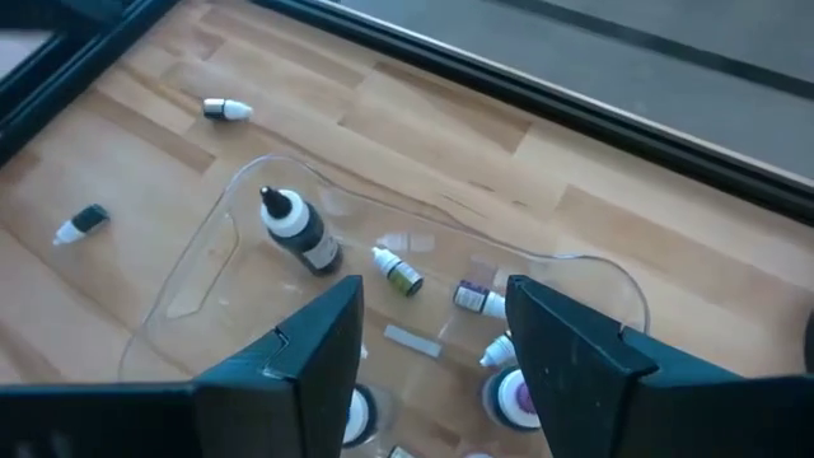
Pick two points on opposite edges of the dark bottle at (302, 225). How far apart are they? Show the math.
True span: about 3.1 cm
Edges: (282, 246), (315, 213)
Span in pixels = sqrt((315 - 282)^2 + (246 - 213)^2) = 47 px
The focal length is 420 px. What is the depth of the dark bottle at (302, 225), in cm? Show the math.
Depth = focal length * true span / span in pixels = 420 * 3.1 / 47 = 27.7 cm
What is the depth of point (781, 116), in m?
1.290
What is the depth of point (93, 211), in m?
0.385
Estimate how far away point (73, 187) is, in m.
0.408
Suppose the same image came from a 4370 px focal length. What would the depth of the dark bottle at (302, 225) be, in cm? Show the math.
Depth = focal length * true span / span in pixels = 4370 * 3.1 / 47 = 288.2 cm
